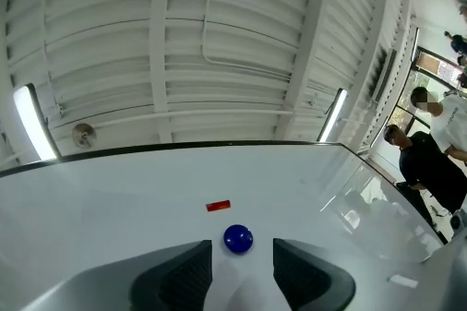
Could you tell me the width of the blue magnet?
Around 1.1 inches.

The blue magnet and the flat paper: which of them is farther from the lens?
The flat paper.

So how far is the flat paper @ column 218, row 206 from the blue magnet @ column 237, row 239?
Around 1.8 inches.

